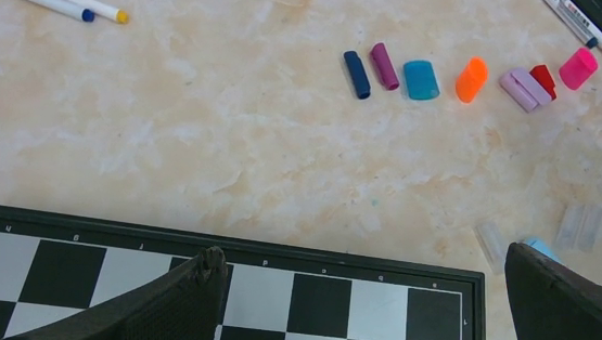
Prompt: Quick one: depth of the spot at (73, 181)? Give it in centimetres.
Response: Approximately 33.8 centimetres.

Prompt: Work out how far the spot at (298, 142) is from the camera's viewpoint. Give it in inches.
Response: 14.3 inches or so.

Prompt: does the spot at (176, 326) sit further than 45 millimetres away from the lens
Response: Yep.

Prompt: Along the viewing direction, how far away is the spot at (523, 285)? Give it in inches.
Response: Maybe 4.8 inches.

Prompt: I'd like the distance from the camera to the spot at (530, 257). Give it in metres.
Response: About 0.122 metres from the camera.

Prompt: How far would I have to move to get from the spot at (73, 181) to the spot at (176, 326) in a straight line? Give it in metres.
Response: About 0.260 metres apart.

